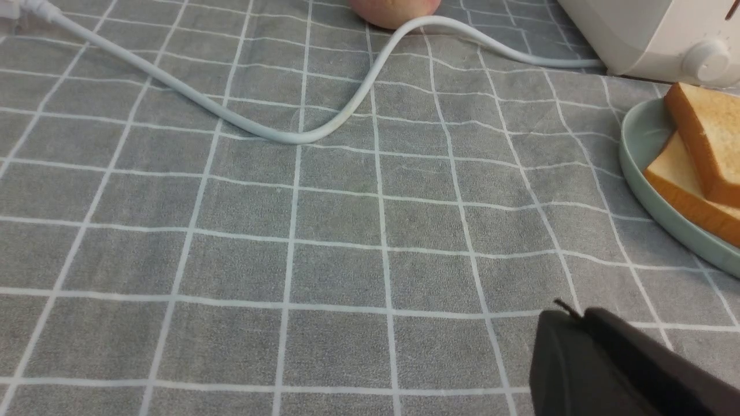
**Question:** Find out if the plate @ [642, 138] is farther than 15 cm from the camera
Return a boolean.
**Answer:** True

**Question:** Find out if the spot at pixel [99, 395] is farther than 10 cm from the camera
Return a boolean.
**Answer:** True

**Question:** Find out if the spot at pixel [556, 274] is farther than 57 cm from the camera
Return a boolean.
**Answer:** False

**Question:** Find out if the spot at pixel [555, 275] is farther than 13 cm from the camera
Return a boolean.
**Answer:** True

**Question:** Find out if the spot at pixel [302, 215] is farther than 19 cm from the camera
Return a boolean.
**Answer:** True

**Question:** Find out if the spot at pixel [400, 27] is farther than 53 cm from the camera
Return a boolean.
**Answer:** False

